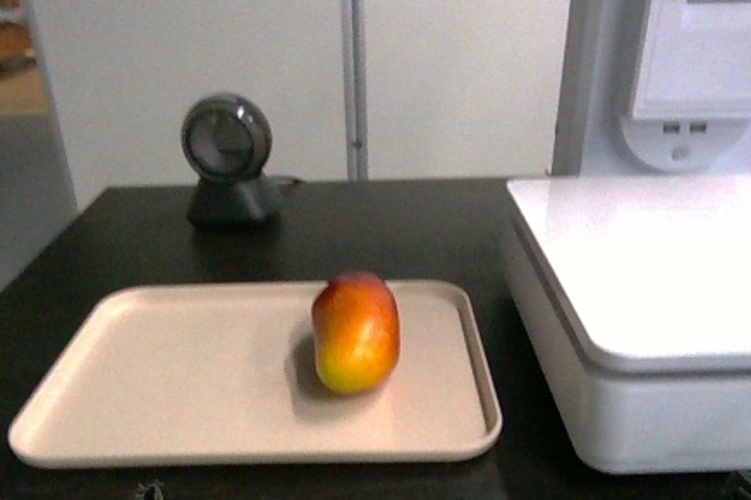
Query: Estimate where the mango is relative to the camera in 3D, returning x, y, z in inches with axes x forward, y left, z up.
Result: (17.5, 0.7, 0.2)
